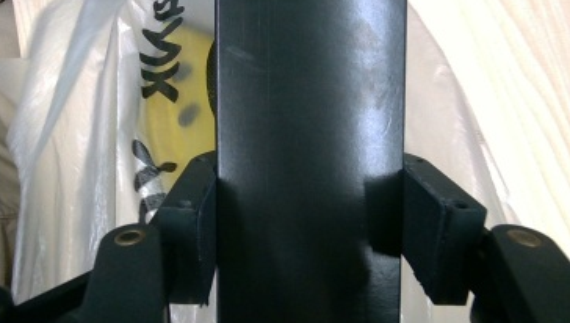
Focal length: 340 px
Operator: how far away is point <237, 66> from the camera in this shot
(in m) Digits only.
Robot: 0.088
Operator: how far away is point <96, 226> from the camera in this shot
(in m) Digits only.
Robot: 0.221
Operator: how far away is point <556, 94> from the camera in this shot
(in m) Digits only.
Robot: 0.247
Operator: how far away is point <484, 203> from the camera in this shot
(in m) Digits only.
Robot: 0.237
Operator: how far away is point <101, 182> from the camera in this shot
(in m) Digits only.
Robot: 0.224
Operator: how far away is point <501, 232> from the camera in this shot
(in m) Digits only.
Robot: 0.070
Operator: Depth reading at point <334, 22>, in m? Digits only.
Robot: 0.088
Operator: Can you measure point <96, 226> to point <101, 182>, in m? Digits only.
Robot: 0.029
